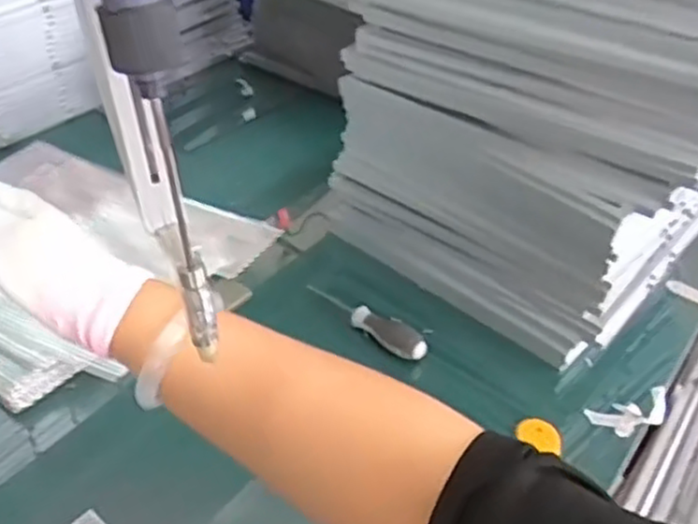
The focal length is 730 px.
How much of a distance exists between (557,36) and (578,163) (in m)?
0.107

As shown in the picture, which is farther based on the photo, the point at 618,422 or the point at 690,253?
the point at 690,253

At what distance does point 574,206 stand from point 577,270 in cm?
7.3

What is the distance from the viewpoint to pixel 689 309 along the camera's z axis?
2.798 feet

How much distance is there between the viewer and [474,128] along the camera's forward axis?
2.248 ft

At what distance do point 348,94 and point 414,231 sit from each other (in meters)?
0.167

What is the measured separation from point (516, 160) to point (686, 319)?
13.93 inches

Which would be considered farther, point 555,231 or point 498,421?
point 498,421

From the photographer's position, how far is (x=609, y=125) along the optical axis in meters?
0.595

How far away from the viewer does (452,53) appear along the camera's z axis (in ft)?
2.147

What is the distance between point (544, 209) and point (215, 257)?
37.4 cm

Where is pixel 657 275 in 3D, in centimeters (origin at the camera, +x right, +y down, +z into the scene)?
(33.2, 1.5, 78.0)

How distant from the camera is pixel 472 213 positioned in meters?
0.740

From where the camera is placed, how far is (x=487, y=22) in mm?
624

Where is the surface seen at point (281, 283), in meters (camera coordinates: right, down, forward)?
(-0.089, 0.029, 0.953)

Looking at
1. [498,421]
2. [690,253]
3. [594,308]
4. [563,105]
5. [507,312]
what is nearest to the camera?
[563,105]

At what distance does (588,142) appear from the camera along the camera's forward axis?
0.613 m

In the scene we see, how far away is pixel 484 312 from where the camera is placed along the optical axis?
0.785 m

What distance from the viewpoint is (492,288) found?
30.07 inches

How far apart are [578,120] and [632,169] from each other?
0.203 feet

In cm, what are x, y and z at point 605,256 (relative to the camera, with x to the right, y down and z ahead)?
(22.4, -0.4, 63.2)

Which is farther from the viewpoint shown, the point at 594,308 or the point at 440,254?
the point at 440,254

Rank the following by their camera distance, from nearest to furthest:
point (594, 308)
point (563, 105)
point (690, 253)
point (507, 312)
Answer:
1. point (563, 105)
2. point (594, 308)
3. point (507, 312)
4. point (690, 253)
